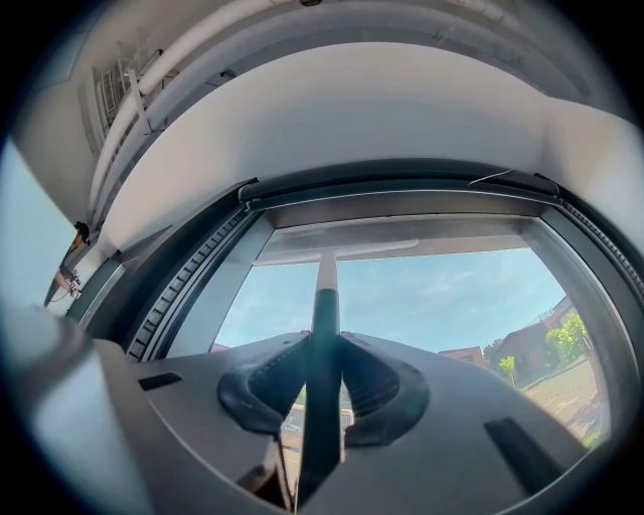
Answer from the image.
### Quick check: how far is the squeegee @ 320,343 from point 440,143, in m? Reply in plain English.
The segment joining the squeegee @ 320,343 and point 440,143 has a length of 0.432 m.

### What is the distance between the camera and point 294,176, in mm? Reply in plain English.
The range from the camera to point 294,176 is 246 mm.

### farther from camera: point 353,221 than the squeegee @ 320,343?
Yes

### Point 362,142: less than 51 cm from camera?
Yes

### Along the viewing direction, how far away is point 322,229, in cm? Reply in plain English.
Relative to the camera, point 322,229 sits at a depth of 32.0 cm.

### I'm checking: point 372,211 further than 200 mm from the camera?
Yes

